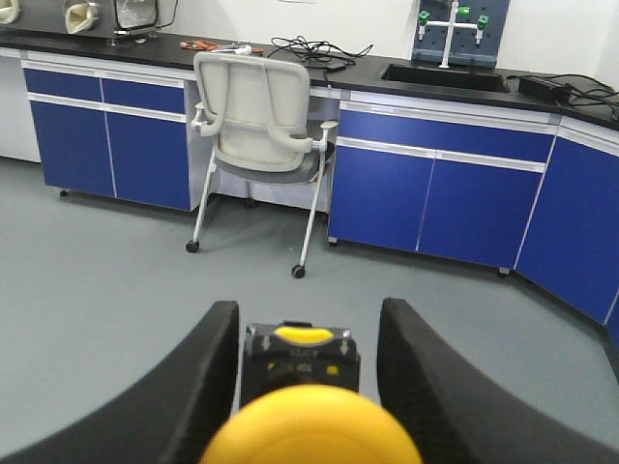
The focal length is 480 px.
> the black tabletop at pixel x=360, y=73 further from lens than point x=563, y=135
Yes.
> From this vantage point, how far off is point x=119, y=374?
1.45m.
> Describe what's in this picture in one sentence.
A gripper with black fingers and a yellow part points into a lab-like room with a light-coloured wheeled chair in front of blue cabinets and a black countertop with cables on it.
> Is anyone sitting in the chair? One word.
No
> Which lies at the greater depth: the sink at pixel x=440, y=76 or point x=328, y=352?
The sink at pixel x=440, y=76.
